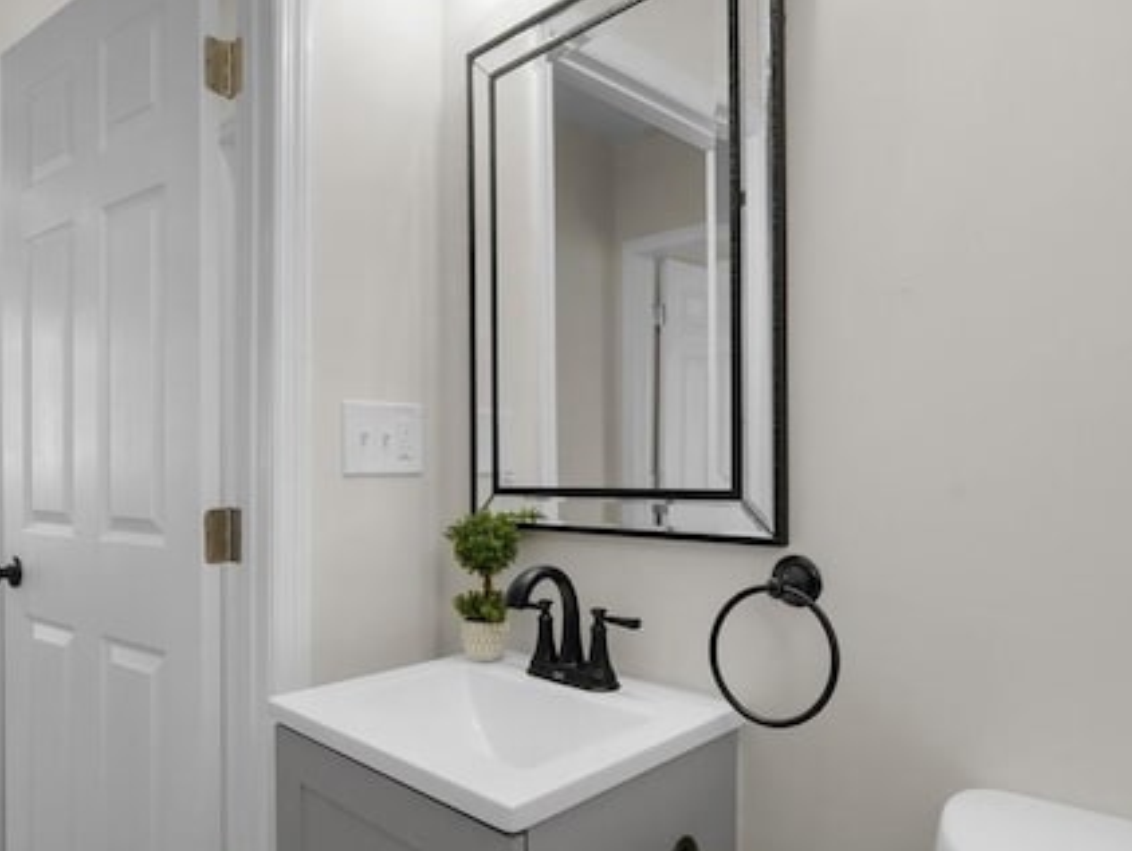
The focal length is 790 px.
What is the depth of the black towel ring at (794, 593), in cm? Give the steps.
Opposite edges: (785, 554), (784, 729)
Real span ~ 21.7 cm
Apparent span = sqrt((785 - 784)**2 + (729 - 554)**2) = 175 px
Depth = focal length * real span / apparent span = 790 * 21.7 / 175 = 98.0 cm
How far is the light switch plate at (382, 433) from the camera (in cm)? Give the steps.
Opposite edges: (342, 438), (423, 438)
Real span ~ 14.2 cm
Apparent span = 423 - 342 = 81 px
Depth = focal length * real span / apparent span = 790 * 14.2 / 81 = 138.5 cm
